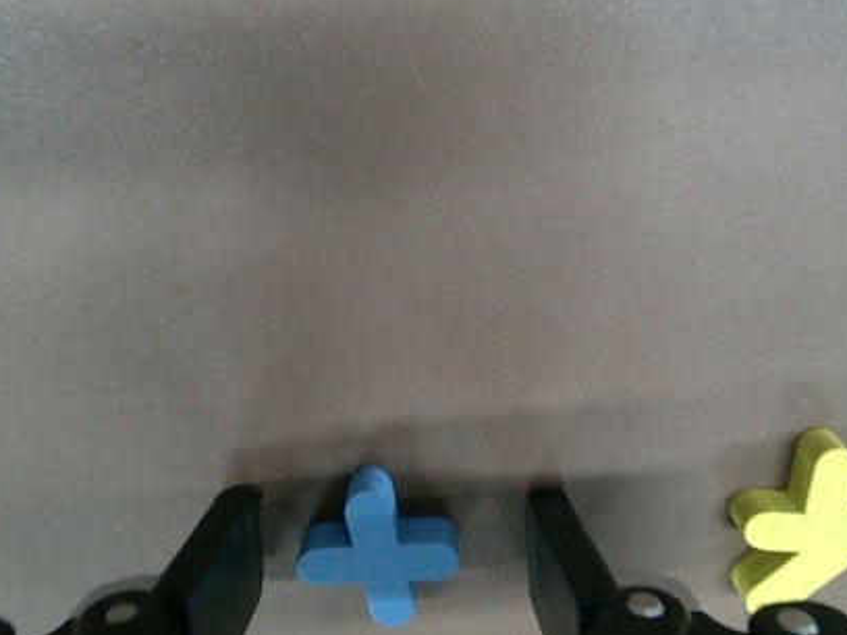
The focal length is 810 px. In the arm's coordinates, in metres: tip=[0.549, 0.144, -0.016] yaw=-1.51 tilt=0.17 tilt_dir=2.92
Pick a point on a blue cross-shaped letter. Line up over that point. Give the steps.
Blue cross-shaped letter: at (378, 546)
Going straight down, the gripper lands at: (393, 527)
Gap right in the picture: about 0.000 m
Gap up in the picture: about 0.009 m, ignoring height (the point only appears below the landing spot because of the viewpoint)
Picture right, in the arm's axes = (cos(yaw), sin(yaw)) = (cos(-1.51), sin(-1.51)) = (0.061, -0.998)
Picture up, in the arm's axes = (-sin(yaw), cos(yaw)) = (0.998, 0.061)
Move = gap right * picture right + gap up * picture up = 0.000 * (0.061, -0.998) + 0.009 * (0.998, 0.061) = (0.009, 0.001) m
New position = tip + move = (0.549, 0.144) + (0.009, 0.001) = (0.558, 0.145) m
Length of the move = sqrt(0.009^2 + 0.001^2) = 0.009 m
Lined up before the move (within 0.02 m)? 0.009 < 0.02, so yes
